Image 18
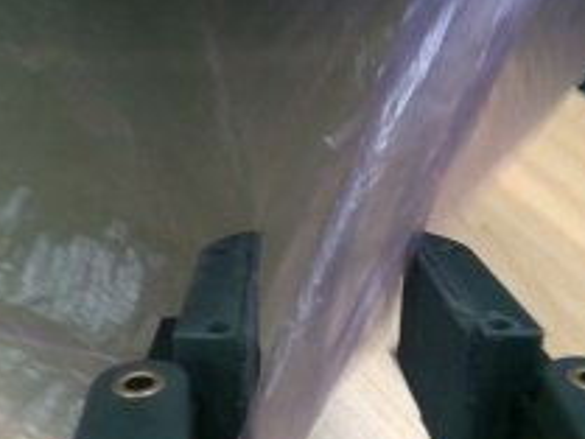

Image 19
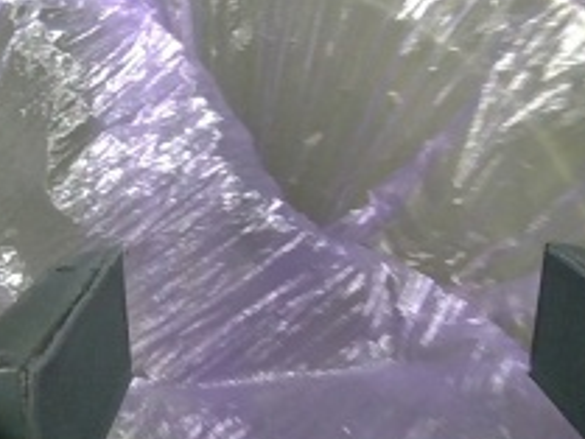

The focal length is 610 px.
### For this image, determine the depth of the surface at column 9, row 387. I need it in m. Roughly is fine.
0.06

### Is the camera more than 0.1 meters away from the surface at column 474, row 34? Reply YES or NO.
YES

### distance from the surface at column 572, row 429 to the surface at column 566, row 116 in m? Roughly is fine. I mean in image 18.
0.41

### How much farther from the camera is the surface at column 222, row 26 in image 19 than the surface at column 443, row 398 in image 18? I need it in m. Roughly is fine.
0.11

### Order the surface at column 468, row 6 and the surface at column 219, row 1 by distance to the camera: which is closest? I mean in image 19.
surface at column 468, row 6

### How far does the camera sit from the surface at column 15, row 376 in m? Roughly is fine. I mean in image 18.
0.23

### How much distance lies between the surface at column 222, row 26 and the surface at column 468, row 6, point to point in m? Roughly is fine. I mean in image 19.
0.08

